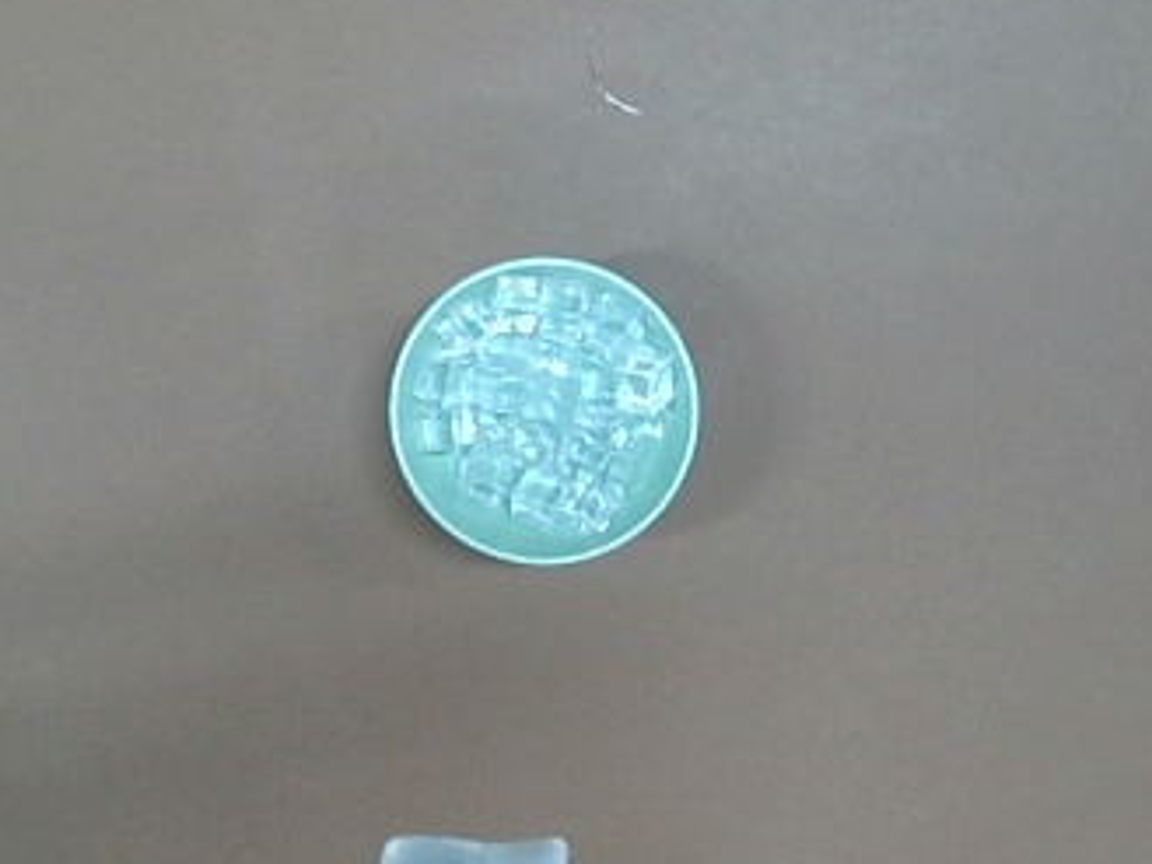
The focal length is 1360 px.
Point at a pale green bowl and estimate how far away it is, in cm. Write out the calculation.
Position in the image: (414, 435)
Opposite edges: (390, 411), (702, 411)
Size in pixels = 702 - 390 = 312 px
Real size ≈ 13.5 cm
Depth = focal length · real size / size in pixels = 1360 · 13.5 / 312 = 58.8 cm
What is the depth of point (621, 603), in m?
0.65
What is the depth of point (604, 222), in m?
0.62
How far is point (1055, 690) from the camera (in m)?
0.65
